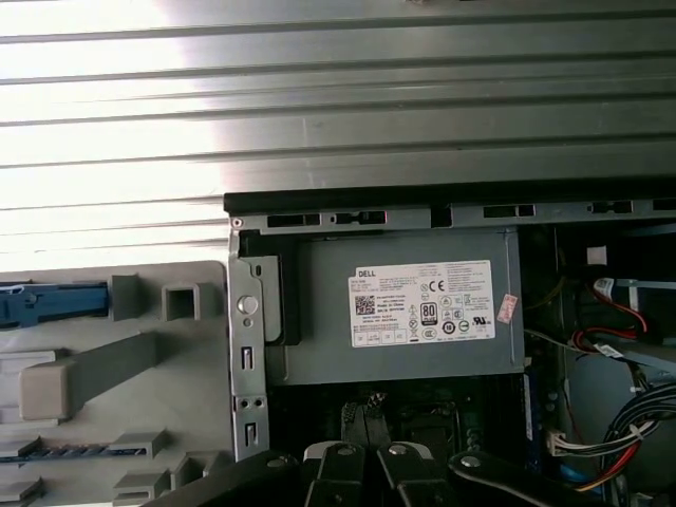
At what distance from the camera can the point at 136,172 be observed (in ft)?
1.239

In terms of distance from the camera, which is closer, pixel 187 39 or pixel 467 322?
pixel 467 322

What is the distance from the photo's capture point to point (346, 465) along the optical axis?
10.3cm

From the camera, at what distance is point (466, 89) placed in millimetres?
385

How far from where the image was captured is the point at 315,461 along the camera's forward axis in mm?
110

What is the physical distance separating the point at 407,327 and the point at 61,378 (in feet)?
0.635

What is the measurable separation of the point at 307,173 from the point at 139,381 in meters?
0.237

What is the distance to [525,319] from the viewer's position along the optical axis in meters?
0.369

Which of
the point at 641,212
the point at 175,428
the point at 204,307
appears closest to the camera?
the point at 641,212

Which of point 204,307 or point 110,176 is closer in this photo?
point 204,307

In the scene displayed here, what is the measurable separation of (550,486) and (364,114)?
34.3 cm

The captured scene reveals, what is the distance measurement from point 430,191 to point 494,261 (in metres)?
0.053

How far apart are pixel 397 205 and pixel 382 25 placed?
0.836 feet

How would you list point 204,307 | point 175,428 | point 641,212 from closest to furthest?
point 641,212
point 204,307
point 175,428

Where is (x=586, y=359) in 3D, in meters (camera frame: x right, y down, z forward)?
(0.221, 0.090, 0.368)

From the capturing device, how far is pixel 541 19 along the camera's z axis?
0.388 metres

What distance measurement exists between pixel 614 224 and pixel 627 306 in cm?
10.8

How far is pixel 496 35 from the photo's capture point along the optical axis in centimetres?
38.6

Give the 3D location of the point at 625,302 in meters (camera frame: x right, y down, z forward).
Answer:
(0.213, 0.033, 0.306)

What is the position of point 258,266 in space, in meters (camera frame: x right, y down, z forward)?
(-0.040, 0.004, 0.209)

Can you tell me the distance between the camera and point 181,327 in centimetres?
36.9

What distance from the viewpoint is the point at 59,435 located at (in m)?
0.362

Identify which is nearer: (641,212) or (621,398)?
(641,212)
